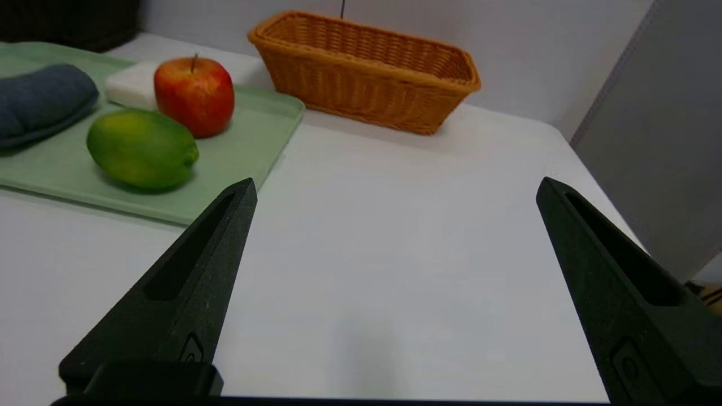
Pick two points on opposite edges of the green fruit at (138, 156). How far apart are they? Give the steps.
Physical size ≈ 6.1 cm
Edge pixels: (129, 184), (154, 112)
Size in the image = sqrt((154 - 129)^2 + (184 - 112)^2) = 76 px
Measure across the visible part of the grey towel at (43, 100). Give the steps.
Physical size ≈ 5.7 cm
Edge pixels: (36, 71), (53, 135)
Size in the image = sqrt((53 - 36)^2 + (135 - 71)^2) = 66 px
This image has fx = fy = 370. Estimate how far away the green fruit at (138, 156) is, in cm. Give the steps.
Depth = focal length * physical size / size in the image = 370 * 6.1 / 76 = 29.7 cm
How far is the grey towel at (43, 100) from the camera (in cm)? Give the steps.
Depth = focal length * physical size / size in the image = 370 * 5.7 / 66 = 32.0 cm
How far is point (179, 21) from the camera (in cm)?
60.4
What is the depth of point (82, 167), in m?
0.316
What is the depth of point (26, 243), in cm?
24.9
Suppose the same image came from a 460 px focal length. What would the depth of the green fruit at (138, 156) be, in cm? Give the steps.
Depth = focal length * physical size / size in the image = 460 * 6.1 / 76 = 36.9 cm
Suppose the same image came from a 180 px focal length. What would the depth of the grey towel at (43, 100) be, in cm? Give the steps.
Depth = focal length * physical size / size in the image = 180 * 5.7 / 66 = 15.5 cm
